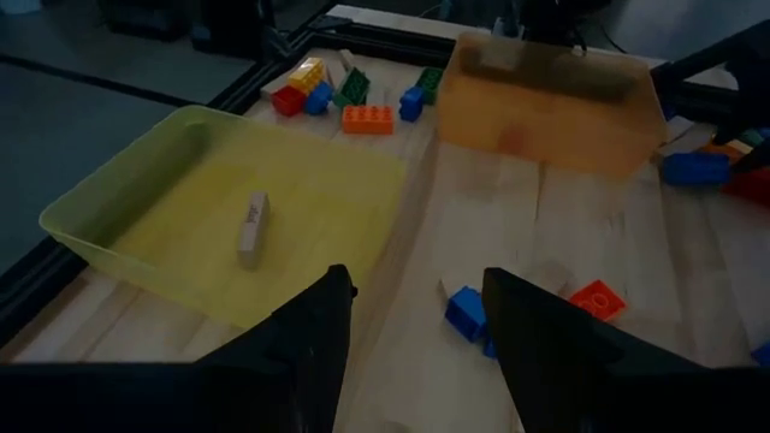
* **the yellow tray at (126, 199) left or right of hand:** Left.
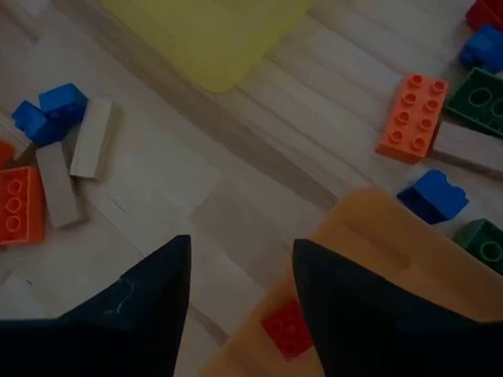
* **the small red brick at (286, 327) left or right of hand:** Right.
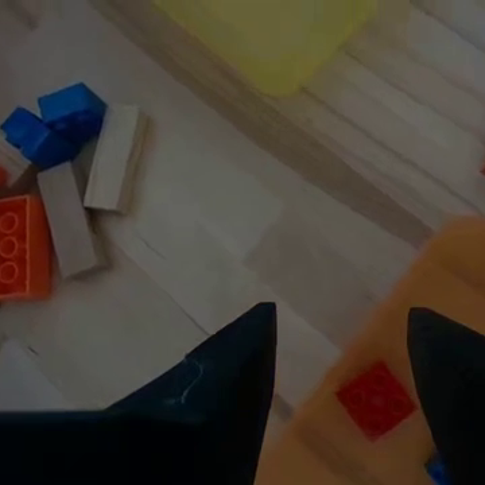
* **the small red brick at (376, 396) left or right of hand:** Right.
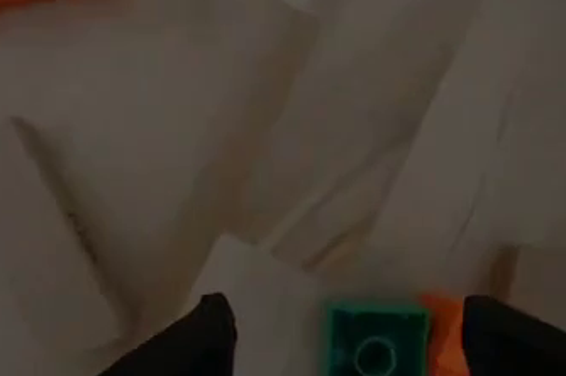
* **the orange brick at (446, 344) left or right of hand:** Right.
